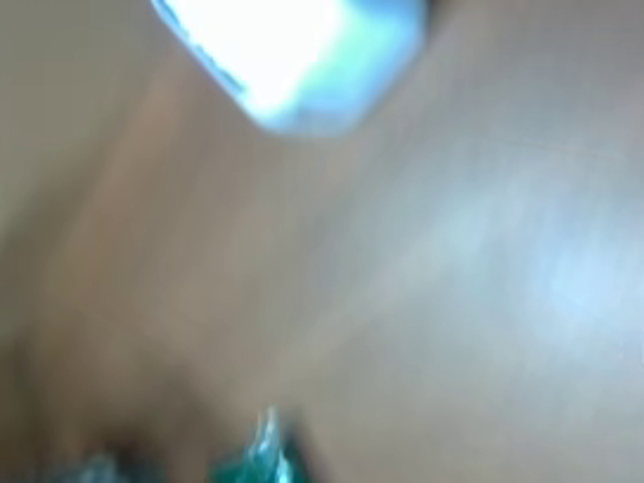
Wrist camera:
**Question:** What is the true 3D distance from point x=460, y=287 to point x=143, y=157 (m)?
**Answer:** 0.337 metres

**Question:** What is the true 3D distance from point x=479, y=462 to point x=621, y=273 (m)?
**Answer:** 0.141 metres

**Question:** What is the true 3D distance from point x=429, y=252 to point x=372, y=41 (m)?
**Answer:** 0.113 metres

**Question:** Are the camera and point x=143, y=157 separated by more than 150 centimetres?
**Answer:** No

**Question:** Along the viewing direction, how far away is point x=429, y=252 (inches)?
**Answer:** 16.0 inches

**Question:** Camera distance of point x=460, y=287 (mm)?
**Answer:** 394 millimetres

